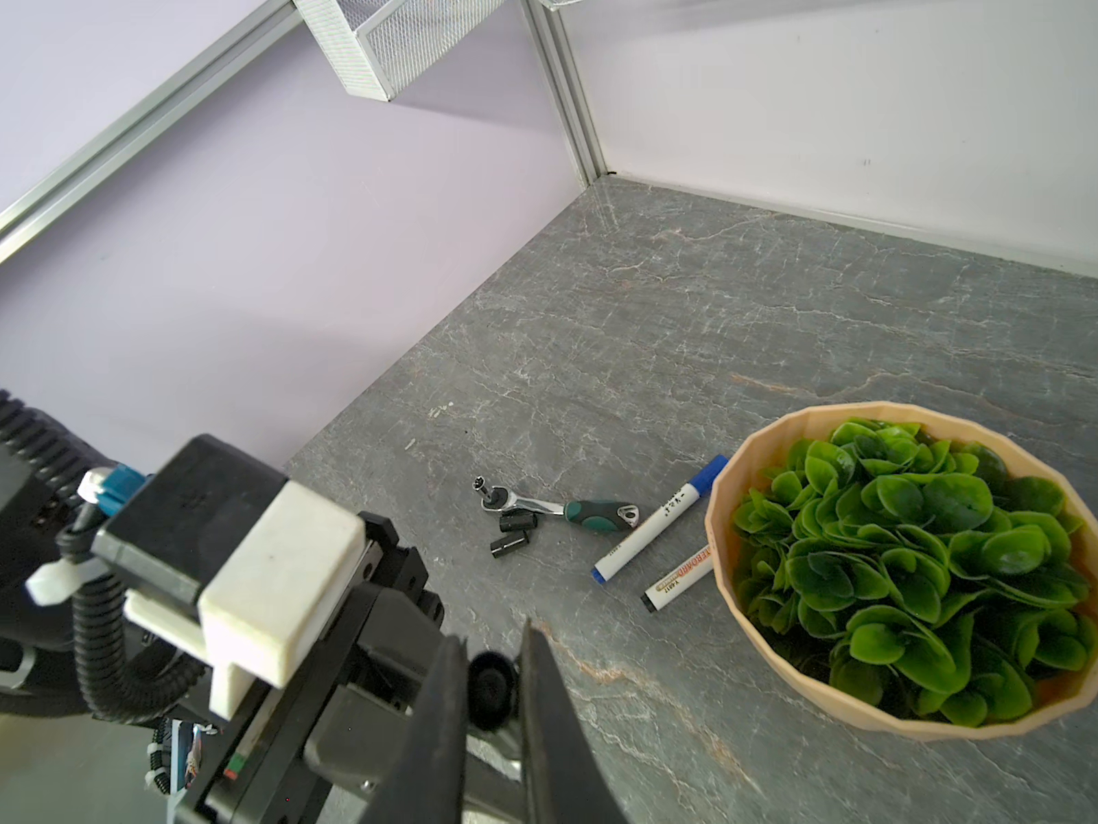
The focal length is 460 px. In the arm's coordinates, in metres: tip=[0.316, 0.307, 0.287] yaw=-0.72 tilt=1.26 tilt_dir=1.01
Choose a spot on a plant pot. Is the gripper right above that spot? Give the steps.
Plant pot: at (795, 424)
Where the gripper would land: (700, 790)
Gap right in the picture ≈ 0.110 m
Gap up in the picture ≈ 0.132 m
Picture right, in the arm's axes = (cos(yaw), sin(yaw)) = (cos(-0.72), sin(-0.72)) = (0.752, -0.659)
Picture up, in the arm's axes = (-sin(yaw), cos(yaw)) = (0.659, 0.752)
Move = gap right · picture right + gap up · picture up = 0.110 · (0.752, -0.659) + 0.132 · (0.659, 0.752) = (0.170, 0.027) m
Target = tip + move = (0.316, 0.307) + (0.170, 0.027) = (0.486, 0.334) m
Distance to move = √(0.170² + 0.027²) = 0.172 m
Lined up (within 0.02 m)? 0.172 ≥ 0.02, so no
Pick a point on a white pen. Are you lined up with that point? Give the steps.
White pen: at (685, 493)
Where the gripper would land: (700, 790)
Gap right in the picture ≈ 0.044 m (measured in the arm's xy plane; from this camera angle, the point appears left of the landing spot)
Gap up in the picture ≈ 0.169 m
Picture right, in the arm's axes = (cos(yaw), sin(yaw)) = (cos(-0.72), sin(-0.72)) = (0.752, -0.659)
Picture up, in the arm's axes = (-sin(yaw), cos(yaw)) = (0.659, 0.752)
Move = gap right · picture right + gap up · picture up = 0.044 · (0.752, -0.659) + 0.169 · (0.659, 0.752) = (0.144, 0.098) m
Target = tip + move = (0.316, 0.307) + (0.144, 0.098) = (0.460, 0.405) m
Distance to move = √(0.144² + 0.098²) = 0.174 m
Lined up (within 0.02 m)? 0.174 ≥ 0.02, so no
